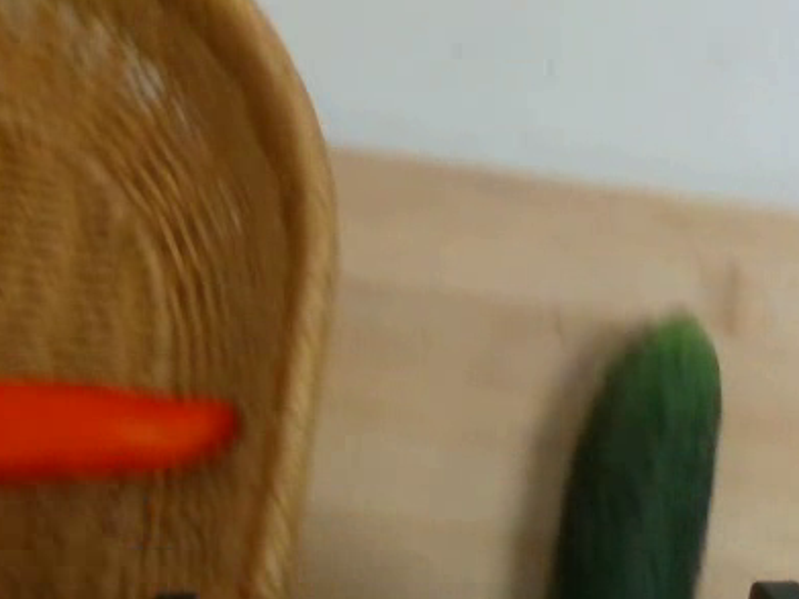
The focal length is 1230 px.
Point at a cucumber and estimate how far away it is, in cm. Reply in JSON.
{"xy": [630, 540], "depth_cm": 31.8}
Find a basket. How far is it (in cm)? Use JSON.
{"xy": [117, 199], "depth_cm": 37.3}
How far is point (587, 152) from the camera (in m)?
0.390
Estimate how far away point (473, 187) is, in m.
0.384
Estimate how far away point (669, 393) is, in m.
0.332
